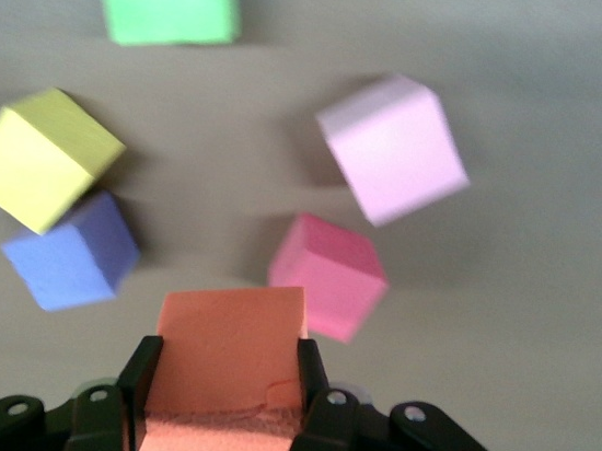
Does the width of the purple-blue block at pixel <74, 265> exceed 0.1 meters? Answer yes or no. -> no
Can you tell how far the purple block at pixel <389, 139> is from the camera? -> 23.4 centimeters
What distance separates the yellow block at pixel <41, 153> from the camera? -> 25.3 centimeters
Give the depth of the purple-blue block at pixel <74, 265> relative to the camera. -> 28.8 centimeters
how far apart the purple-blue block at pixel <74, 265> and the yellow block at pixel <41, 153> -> 8.0 centimeters
